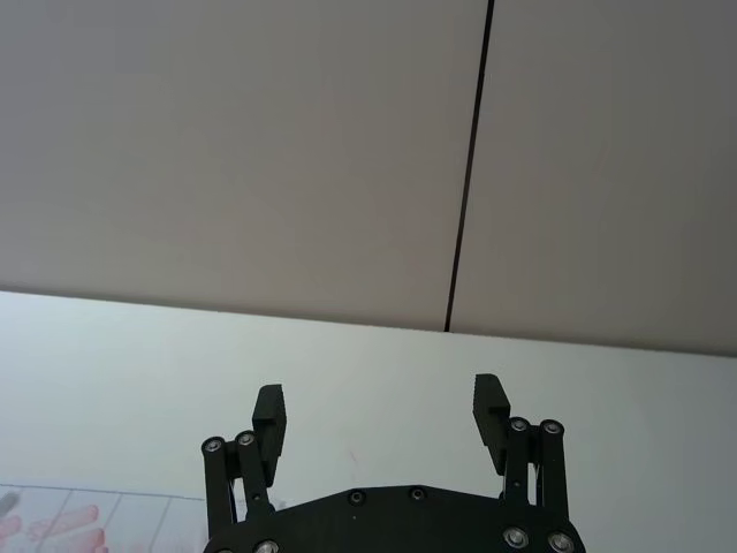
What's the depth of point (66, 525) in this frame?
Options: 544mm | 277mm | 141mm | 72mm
277mm
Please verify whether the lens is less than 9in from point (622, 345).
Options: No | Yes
No
